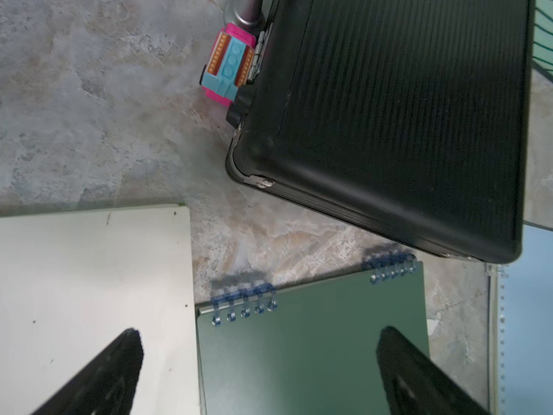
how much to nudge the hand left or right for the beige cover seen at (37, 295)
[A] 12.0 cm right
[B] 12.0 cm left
B
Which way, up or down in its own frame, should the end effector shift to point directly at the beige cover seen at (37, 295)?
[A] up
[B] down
B
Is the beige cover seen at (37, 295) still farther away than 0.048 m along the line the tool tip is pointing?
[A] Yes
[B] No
B
